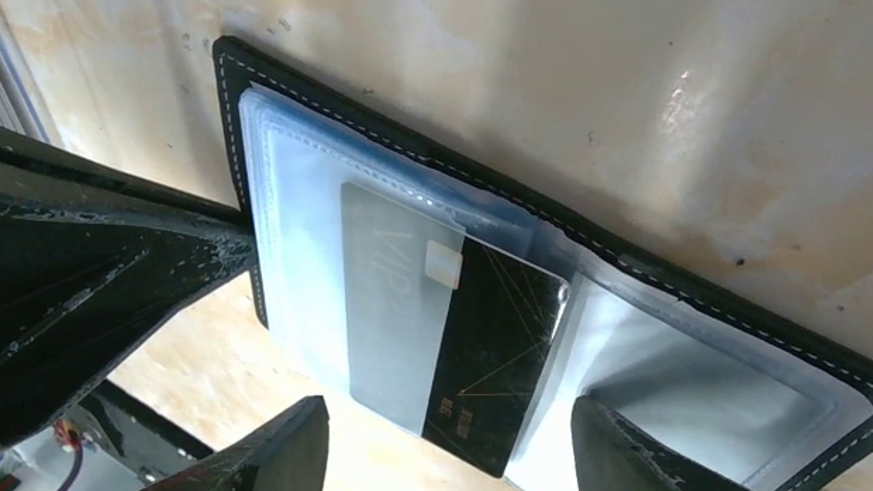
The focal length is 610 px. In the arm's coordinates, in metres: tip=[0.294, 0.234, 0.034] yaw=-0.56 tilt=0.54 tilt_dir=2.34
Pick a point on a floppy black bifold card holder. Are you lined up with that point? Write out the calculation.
Floppy black bifold card holder: at (248, 68)
Where the gripper would land: (469, 381)
Offset right in the picture ≈ -0.057 m
Offset up in the picture ≈ 0.067 m
Picture right, in the arm's axes = (cos(yaw), sin(yaw)) = (cos(-0.56), sin(-0.56)) = (0.847, -0.531)
Picture up, in the arm's axes = (-sin(yaw), cos(yaw)) = (0.531, 0.847)
Move = offset right × picture right + offset up × picture up = -0.057 × (0.847, -0.531) + 0.067 × (0.531, 0.847) = (-0.013, 0.087) m
Target = tip + move = (0.294, 0.234) + (-0.013, 0.087) = (0.281, 0.321) m
Distance to move = √((-0.013)² + 0.087²) = 0.088 m
Lined up (within 0.02 m)? 0.088 ≥ 0.02, so no
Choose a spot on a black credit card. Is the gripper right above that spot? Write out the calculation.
Black credit card: at (455, 307)
Where the gripper would land: (469, 381)
Offset right in the picture ≈ -0.003 m
Offset up in the picture ≈ 0.024 m
Picture right, in the arm's axes = (cos(yaw), sin(yaw)) = (cos(-0.56), sin(-0.56)) = (0.847, -0.531)
Picture up, in the arm's axes = (-sin(yaw), cos(yaw)) = (0.531, 0.847)
Move = offset right × picture right + offset up × picture up = -0.003 × (0.847, -0.531) + 0.024 × (0.531, 0.847) = (0.010, 0.022) m
Target = tip + move = (0.294, 0.234) + (0.010, 0.022) = (0.304, 0.256) m
Distance to move = √(0.010² + 0.022²) = 0.024 m
Lined up (within 0.02 m)? 0.024 ≥ 0.02, so no
